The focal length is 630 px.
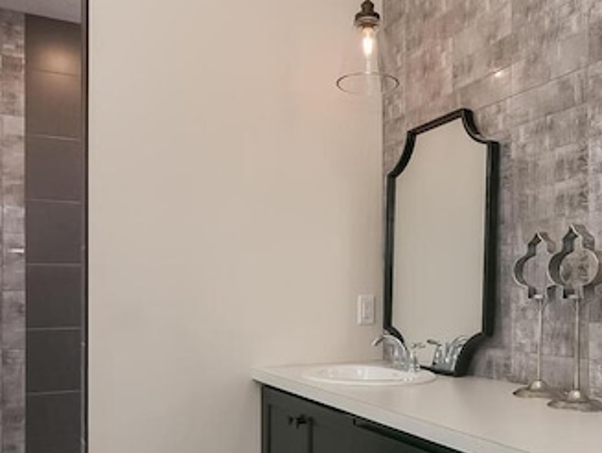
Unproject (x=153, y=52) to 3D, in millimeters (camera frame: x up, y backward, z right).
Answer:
(585, -2307, -492)

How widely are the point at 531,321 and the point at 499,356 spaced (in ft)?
0.63

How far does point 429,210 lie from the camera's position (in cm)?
231

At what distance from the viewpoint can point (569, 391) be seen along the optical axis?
157 cm

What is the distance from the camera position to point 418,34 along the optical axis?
8.29 ft

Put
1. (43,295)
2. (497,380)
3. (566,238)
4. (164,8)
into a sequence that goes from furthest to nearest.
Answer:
1. (43,295)
2. (164,8)
3. (497,380)
4. (566,238)

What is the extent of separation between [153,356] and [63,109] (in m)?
1.77

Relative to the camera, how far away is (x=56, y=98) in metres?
3.44

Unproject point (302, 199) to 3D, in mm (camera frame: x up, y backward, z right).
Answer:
(97, -2467, 14)

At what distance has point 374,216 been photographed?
2592 millimetres

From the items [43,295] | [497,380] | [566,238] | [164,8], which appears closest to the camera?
[566,238]

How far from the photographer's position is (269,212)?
240 cm

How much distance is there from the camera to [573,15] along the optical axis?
1.78m

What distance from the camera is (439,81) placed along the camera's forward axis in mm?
2368

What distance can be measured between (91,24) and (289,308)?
1164 mm

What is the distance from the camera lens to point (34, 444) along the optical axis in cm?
322

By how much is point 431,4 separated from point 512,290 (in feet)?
3.84

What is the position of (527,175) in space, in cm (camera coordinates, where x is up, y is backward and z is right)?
(16, -191, 70)

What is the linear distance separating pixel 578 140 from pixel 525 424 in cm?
86

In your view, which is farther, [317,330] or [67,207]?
[67,207]

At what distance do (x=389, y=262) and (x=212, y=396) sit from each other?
2.82ft

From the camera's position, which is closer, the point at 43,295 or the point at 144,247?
the point at 144,247

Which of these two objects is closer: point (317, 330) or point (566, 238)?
point (566, 238)
